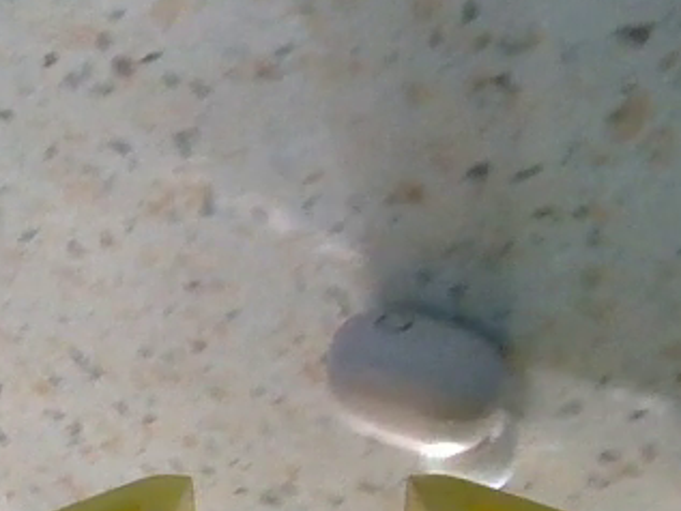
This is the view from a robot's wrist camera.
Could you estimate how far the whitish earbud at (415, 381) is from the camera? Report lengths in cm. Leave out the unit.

10.2

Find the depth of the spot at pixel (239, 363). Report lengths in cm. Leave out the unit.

12.4

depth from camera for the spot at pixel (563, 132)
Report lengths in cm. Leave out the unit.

8.9

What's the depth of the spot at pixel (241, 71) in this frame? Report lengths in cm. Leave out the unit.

10.0

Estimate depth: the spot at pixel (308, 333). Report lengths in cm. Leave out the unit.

11.6

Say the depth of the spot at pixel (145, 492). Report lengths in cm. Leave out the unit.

8.4

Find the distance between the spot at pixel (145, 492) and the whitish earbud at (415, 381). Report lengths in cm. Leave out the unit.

3.5

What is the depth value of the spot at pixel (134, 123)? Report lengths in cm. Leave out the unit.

11.0

